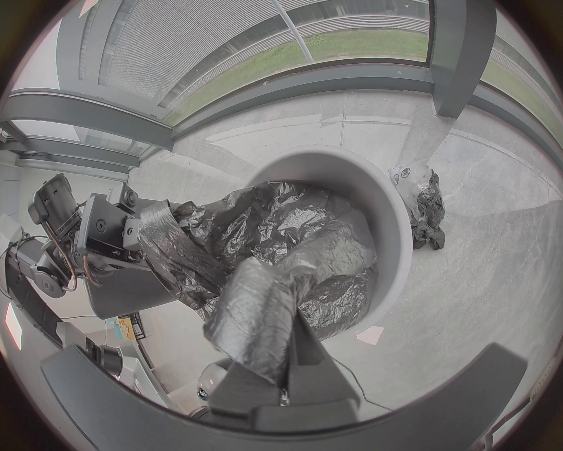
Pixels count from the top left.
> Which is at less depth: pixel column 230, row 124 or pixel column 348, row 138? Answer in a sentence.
Pixel column 348, row 138 is closer to the camera.
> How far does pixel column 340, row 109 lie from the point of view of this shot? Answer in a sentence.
It's roughly 36.2cm from the lens.
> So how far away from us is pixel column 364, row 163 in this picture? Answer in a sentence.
It's about 13.0cm away.
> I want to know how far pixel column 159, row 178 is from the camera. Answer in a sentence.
That's 101.6cm.
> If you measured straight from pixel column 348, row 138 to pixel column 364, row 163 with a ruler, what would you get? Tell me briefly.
Around 30.4cm.
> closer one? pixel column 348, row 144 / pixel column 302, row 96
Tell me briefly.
Pixel column 348, row 144, by the look of it.
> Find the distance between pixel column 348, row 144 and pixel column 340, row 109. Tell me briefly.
Estimated: 12.4cm.
